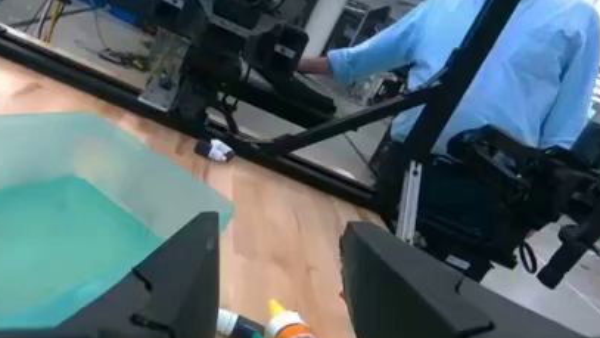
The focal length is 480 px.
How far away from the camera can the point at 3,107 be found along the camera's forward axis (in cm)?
50.1

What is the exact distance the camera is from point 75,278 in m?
0.338

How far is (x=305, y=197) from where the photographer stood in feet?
2.186

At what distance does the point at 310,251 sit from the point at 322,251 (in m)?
0.018

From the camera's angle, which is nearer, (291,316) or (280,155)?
(291,316)

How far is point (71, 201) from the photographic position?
16.18 inches

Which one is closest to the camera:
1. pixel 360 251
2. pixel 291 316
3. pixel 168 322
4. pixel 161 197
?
pixel 168 322

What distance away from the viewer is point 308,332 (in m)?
0.350

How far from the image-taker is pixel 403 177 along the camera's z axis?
77.5cm

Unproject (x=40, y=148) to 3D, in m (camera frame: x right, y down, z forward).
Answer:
(-0.230, -0.018, 0.397)

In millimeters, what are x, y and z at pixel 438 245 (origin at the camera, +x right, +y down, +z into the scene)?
(221, 124, 808)

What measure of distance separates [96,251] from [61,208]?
0.059 metres

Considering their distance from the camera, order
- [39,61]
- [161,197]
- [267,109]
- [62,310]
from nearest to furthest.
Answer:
[62,310] < [161,197] < [39,61] < [267,109]

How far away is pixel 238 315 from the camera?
0.381 metres

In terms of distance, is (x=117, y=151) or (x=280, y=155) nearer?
(x=117, y=151)

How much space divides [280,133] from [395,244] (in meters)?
0.721

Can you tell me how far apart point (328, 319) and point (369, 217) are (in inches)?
11.47

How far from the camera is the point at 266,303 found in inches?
16.53

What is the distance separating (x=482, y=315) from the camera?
6.8 cm

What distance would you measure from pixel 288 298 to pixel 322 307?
0.112ft

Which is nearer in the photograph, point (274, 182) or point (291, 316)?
point (291, 316)

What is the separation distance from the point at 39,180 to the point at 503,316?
43.1 cm

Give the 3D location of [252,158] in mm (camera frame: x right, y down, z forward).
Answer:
(-72, -15, 707)
